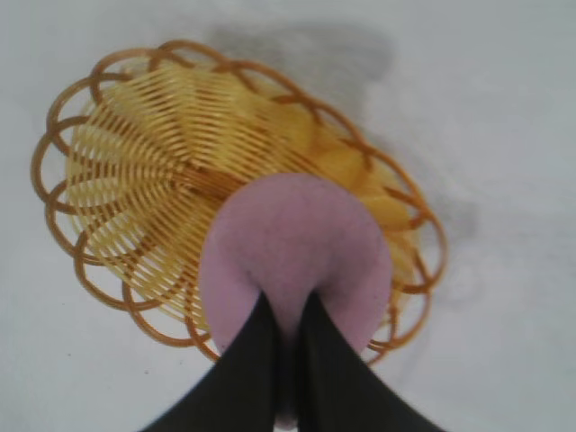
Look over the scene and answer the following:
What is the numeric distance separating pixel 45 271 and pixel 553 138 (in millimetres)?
266

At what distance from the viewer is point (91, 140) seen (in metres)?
0.222

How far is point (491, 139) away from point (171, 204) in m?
0.155

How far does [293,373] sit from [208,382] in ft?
0.103

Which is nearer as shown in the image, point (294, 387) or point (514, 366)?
point (294, 387)

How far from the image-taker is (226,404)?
7.2cm

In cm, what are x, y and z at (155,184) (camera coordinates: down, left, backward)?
(-1.1, 6.7, -22.9)

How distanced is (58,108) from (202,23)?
3.36 inches

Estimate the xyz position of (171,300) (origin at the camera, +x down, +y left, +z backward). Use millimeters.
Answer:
(46, 58, -224)

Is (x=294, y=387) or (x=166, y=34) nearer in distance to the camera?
(x=294, y=387)

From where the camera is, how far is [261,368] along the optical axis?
0.275 feet

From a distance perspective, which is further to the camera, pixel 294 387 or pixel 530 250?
pixel 530 250

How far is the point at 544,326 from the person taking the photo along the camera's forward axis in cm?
22.8

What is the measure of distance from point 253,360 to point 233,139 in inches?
5.66

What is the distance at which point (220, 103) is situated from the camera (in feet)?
0.700

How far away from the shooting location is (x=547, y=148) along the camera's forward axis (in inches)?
8.32

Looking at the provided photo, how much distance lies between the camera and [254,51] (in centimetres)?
21.1

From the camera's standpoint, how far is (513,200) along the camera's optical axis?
216 millimetres

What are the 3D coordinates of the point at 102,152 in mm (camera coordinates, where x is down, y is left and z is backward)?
(-26, 91, -224)

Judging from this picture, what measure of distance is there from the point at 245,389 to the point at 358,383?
0.019 metres

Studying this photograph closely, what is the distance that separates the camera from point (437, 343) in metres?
0.237
